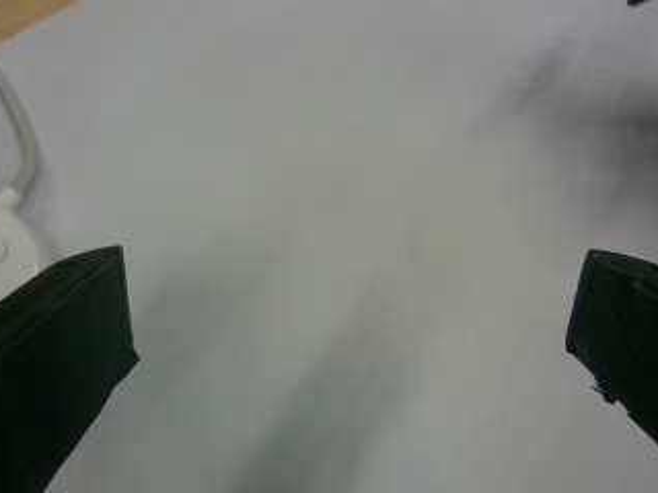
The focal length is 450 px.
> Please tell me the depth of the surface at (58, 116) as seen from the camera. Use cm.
27.1 centimeters
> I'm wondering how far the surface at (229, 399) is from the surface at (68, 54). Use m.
0.269 meters
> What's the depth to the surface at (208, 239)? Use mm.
237 millimeters
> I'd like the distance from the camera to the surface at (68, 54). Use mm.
303 millimeters
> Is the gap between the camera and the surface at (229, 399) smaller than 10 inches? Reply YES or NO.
YES
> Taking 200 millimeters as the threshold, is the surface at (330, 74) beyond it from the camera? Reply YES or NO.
YES
